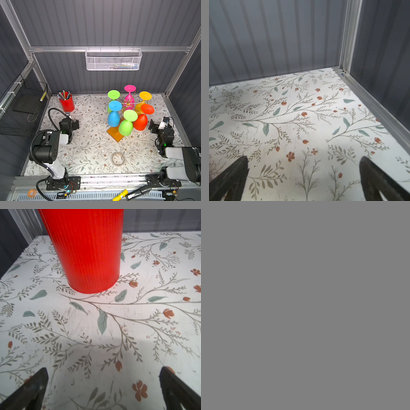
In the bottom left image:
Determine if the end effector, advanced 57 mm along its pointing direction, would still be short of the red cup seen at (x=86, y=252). Yes.
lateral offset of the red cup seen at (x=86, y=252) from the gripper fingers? Left 19 mm.
